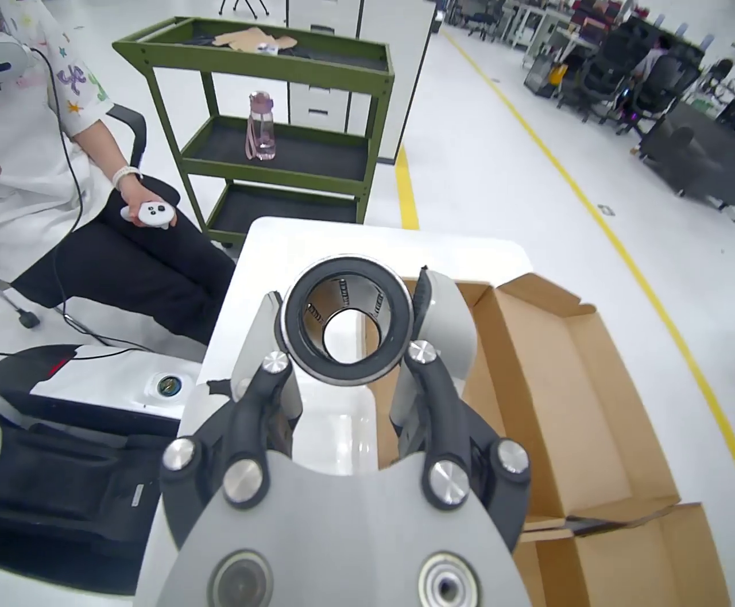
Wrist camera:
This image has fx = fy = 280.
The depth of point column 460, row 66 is 3.11 meters.
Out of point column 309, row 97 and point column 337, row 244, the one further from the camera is point column 309, row 97.
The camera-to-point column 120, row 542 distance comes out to 0.48 meters.
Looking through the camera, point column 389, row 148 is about 1.65 meters away.
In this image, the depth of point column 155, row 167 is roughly 1.44 meters.
